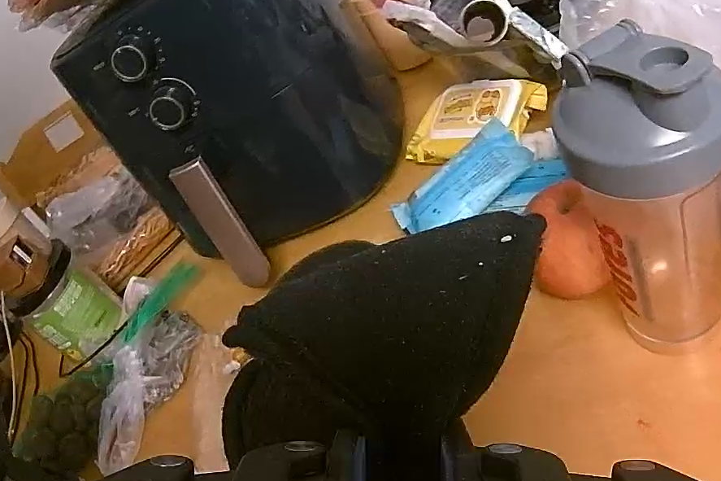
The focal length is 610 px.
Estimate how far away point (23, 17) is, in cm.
37.5
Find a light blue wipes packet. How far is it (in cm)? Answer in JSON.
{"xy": [492, 159], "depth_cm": 46.5}
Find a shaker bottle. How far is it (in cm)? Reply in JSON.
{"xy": [646, 120], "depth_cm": 22.8}
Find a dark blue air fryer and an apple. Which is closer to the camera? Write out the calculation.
Dark blue air fryer: pixel (236, 83), depth ≈ 44.7 cm
Apple: pixel (570, 266), depth ≈ 37.4 cm
Compare the depths: 37.4 < 44.7
Closer: apple
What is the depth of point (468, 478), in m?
0.102
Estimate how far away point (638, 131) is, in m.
0.230
